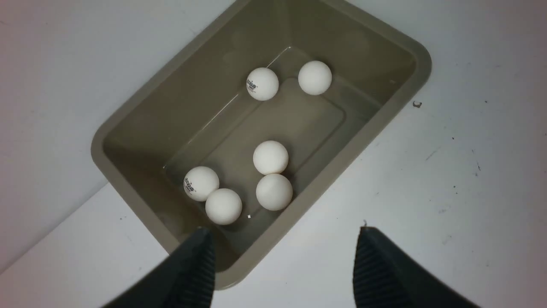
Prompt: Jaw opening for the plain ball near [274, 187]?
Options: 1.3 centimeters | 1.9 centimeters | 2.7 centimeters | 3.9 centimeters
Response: 3.9 centimeters

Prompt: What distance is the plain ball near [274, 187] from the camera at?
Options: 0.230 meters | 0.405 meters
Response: 0.405 meters

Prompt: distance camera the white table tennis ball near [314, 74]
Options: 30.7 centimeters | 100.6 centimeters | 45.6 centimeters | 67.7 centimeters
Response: 45.6 centimeters

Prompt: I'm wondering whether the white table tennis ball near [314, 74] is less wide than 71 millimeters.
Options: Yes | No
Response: Yes

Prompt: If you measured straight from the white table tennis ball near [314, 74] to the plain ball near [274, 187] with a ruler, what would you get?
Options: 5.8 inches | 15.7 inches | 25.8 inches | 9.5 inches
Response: 5.8 inches

